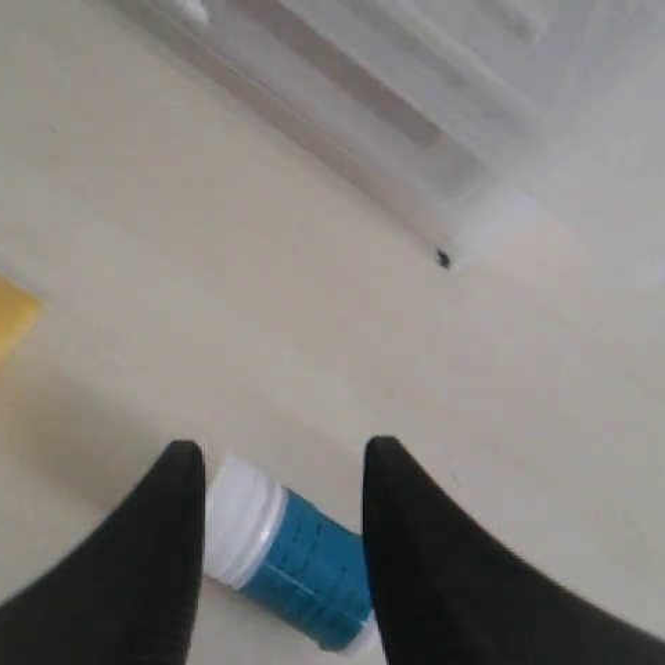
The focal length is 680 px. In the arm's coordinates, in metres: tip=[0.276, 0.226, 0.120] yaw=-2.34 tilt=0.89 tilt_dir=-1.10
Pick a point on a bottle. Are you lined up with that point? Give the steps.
Bottle: at (298, 556)
Where the gripper would land, going straight down: (128, 565)
Gap right in the picture ≈ 0.047 m
Gap up in the picture ≈ 0.002 m
Picture right, in the arm's axes = (cos(yaw), sin(yaw)) = (cos(-2.34), sin(-2.34)) = (-0.696, -0.718)
Picture up, in the arm's axes = (-sin(yaw), cos(yaw)) = (0.718, -0.696)
Move = gap right × picture right + gap up × picture up = 0.047 × (-0.696, -0.718) + 0.002 × (0.718, -0.696) = (-0.031, -0.035) m
New position = tip + move = (0.276, 0.226) + (-0.031, -0.035) = (0.245, 0.191) m
Length of the move = √((-0.031)² + (-0.035)²) = 0.047 m
Lined up (within 0.02 m)? 0.047 ≥ 0.02, so no
